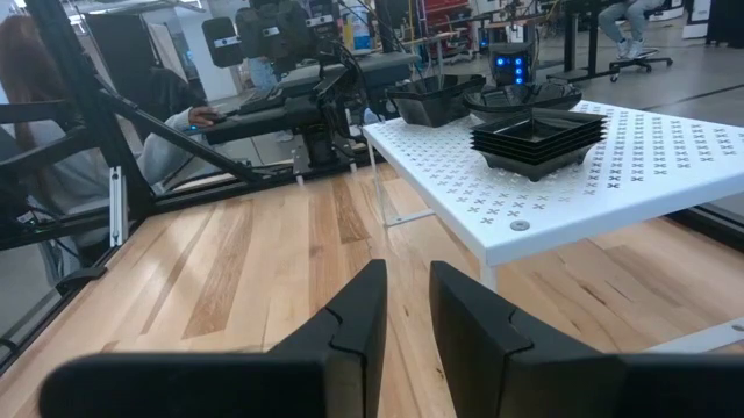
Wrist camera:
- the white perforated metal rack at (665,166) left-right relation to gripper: right
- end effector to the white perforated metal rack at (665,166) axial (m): 0.127
